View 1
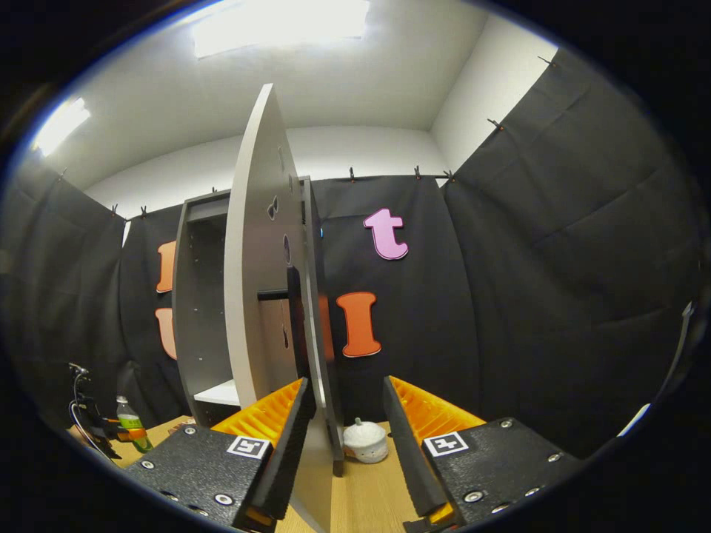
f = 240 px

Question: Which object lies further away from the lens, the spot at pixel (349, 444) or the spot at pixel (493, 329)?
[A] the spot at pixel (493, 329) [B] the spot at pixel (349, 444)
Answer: A

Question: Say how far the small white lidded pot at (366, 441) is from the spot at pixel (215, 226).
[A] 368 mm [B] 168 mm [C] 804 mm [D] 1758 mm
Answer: C

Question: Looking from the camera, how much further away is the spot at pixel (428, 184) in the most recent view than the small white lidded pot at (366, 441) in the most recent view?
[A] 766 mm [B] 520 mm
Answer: A

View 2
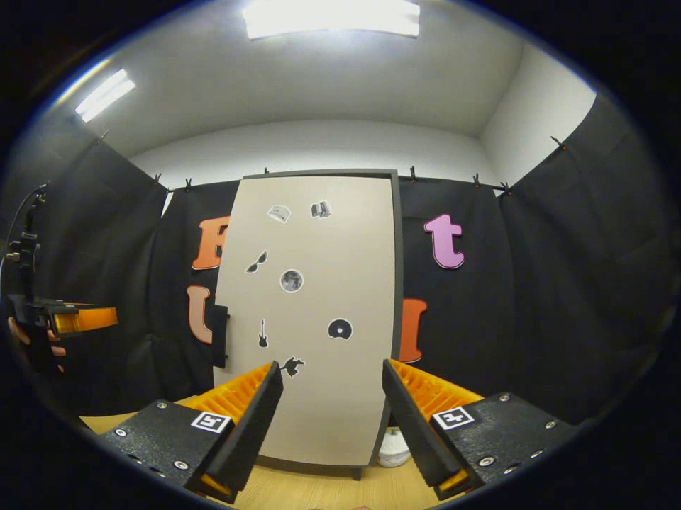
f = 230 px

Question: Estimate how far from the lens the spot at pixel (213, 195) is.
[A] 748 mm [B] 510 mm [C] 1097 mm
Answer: C

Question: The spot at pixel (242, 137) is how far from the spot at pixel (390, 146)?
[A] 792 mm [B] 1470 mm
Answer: B

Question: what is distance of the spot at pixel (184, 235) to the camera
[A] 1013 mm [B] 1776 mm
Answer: A

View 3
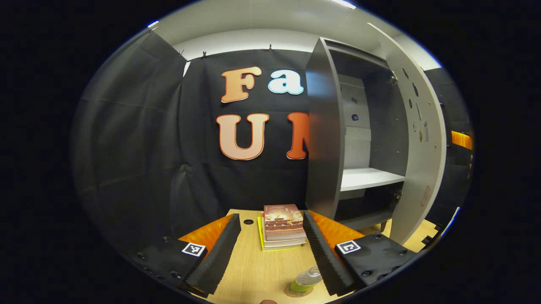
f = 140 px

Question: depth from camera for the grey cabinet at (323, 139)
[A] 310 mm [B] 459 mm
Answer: B

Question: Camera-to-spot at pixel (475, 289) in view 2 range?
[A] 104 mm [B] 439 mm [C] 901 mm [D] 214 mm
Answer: C

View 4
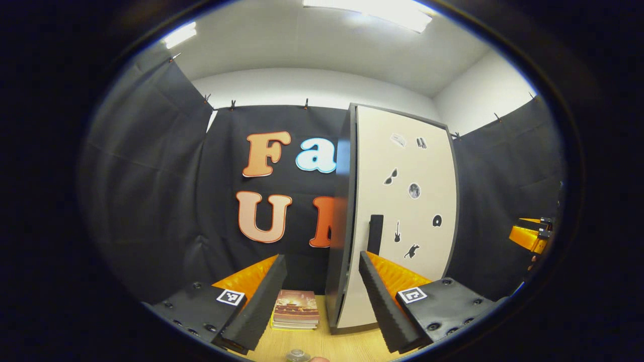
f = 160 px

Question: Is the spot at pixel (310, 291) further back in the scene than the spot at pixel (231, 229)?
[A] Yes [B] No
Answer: B

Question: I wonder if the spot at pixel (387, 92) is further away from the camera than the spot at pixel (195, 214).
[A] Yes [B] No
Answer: A

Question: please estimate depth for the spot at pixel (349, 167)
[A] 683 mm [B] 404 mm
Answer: B

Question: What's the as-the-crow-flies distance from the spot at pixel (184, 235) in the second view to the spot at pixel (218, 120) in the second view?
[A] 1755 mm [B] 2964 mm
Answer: A

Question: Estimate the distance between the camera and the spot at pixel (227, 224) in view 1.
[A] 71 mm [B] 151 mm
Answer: B

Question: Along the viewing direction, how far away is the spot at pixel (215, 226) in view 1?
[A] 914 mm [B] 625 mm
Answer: B

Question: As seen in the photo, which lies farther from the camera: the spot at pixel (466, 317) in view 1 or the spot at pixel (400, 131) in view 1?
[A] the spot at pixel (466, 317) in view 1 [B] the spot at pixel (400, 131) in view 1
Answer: B

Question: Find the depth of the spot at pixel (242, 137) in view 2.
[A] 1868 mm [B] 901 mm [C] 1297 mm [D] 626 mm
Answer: A

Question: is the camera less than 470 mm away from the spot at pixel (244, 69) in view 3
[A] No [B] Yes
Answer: A

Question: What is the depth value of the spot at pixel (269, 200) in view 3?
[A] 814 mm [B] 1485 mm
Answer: A

